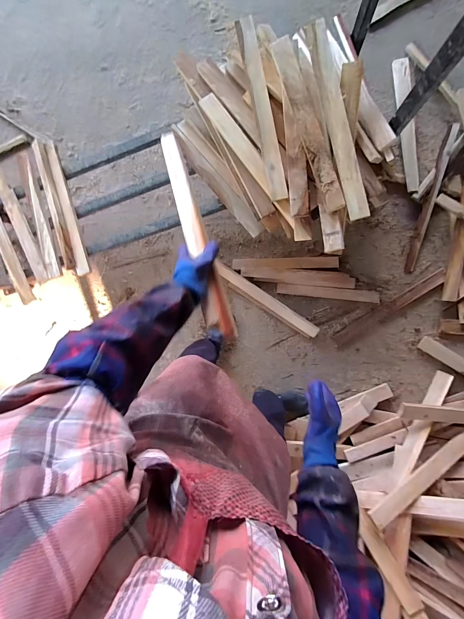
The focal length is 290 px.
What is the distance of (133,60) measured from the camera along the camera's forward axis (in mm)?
1341

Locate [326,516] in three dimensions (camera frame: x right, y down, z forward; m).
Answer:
(0.136, 0.298, 0.422)

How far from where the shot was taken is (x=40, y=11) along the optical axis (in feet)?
4.666

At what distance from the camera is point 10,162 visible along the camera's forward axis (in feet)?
4.661

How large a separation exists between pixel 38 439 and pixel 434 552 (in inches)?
58.62

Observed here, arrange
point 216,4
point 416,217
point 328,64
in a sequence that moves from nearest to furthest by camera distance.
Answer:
point 328,64 → point 416,217 → point 216,4

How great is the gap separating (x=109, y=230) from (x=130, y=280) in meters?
0.267

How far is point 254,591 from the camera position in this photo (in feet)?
0.565

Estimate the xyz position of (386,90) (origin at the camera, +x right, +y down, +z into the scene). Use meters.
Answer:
(0.621, -0.880, 1.179)

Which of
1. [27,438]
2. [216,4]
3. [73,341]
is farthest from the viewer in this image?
[216,4]

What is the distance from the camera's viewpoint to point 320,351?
1.244 metres

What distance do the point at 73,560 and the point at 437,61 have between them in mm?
948

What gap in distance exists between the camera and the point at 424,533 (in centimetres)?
112.5

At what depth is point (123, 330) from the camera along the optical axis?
39.3 centimetres

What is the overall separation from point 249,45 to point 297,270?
2.440ft

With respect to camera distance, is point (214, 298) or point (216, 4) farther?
point (216, 4)

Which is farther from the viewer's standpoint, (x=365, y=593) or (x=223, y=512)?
(x=365, y=593)

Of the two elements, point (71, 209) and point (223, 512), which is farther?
point (71, 209)

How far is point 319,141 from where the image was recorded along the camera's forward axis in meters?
0.849

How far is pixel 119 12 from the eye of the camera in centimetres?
137.5

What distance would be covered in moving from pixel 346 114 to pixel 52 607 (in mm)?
1052

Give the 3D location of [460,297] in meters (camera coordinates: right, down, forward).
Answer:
(0.870, -0.047, 1.116)

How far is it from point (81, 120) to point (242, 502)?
169.4 cm
